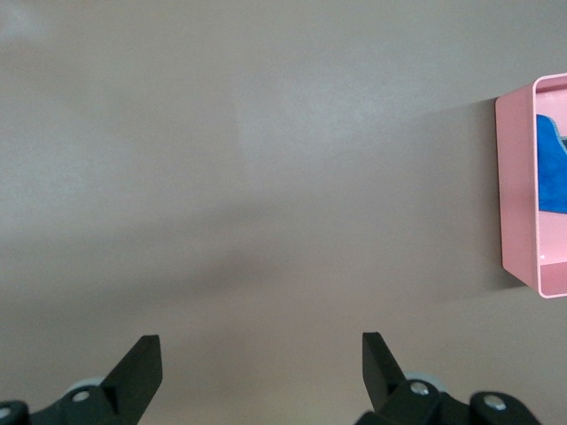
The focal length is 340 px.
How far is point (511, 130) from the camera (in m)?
0.525
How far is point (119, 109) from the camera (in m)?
0.568
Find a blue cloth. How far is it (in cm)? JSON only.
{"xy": [552, 152], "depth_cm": 54.7}
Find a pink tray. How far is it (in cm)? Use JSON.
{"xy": [534, 234], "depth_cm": 50.2}
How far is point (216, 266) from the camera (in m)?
0.610
